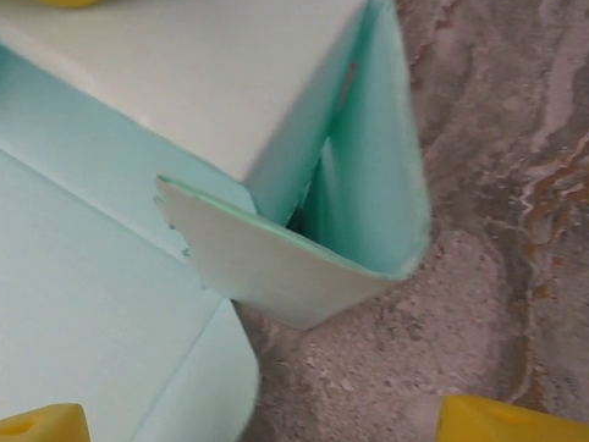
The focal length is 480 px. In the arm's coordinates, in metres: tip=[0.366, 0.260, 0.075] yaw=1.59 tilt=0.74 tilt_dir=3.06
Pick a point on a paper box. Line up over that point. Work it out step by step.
Paper box: at (29, 282)
Where the gripper would land: (244, 407)
Error right in the image: about -0.071 m
Error up in the image: about 0.040 m
Image right, in the arm's axes = (cos(yaw), sin(yaw)) = (cos(1.59), sin(1.59)) = (-0.019, 1.000)
Image up, in the arm's axes = (-sin(yaw), cos(yaw)) = (-1.000, -0.019)
Move = error right * image right + error up * image up = -0.071 * (-0.019, 1.000) + 0.040 * (-1.000, -0.019) = (-0.039, -0.072) m
Goal = tip + move = (0.366, 0.260) + (-0.039, -0.072) = (0.327, 0.188) m
Distance to move = sqrt((-0.039)^2 + (-0.072)^2) = 0.082 m
Lined up to begin with (within 0.02 m)? 0.082 >= 0.02, so no
